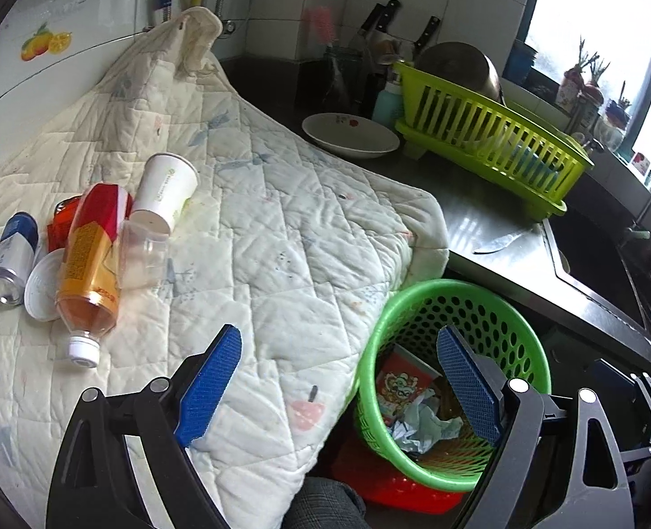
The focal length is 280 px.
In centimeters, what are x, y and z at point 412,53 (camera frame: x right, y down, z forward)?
(22.8, -56.6, 55.3)

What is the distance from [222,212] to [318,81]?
487 mm

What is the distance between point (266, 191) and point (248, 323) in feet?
0.617

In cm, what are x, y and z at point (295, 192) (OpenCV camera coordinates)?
(-3.9, -9.4, 35.2)

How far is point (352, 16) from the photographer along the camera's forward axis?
54.7 centimetres

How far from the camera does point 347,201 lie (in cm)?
35.4

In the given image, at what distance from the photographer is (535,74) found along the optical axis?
471 mm

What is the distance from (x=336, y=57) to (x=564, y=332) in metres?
0.746

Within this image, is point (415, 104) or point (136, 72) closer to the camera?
point (136, 72)

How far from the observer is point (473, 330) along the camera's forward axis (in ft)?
1.233

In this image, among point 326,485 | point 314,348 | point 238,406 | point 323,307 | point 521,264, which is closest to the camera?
point 238,406

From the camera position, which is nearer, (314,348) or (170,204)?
(314,348)

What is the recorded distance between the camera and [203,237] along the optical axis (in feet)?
0.917

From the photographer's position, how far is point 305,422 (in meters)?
0.183

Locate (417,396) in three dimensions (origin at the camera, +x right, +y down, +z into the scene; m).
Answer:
(0.129, 0.191, 0.348)

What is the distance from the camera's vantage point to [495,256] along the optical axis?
350 mm

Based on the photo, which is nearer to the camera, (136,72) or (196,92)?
(136,72)

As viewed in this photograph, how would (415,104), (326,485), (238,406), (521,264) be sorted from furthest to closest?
(415,104) → (521,264) → (326,485) → (238,406)

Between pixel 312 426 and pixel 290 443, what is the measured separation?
0.071ft

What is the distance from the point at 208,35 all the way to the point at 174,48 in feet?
0.180

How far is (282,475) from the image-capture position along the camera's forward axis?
15.4cm

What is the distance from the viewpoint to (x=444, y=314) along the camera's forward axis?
0.378m

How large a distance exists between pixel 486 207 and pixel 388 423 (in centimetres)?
39.8
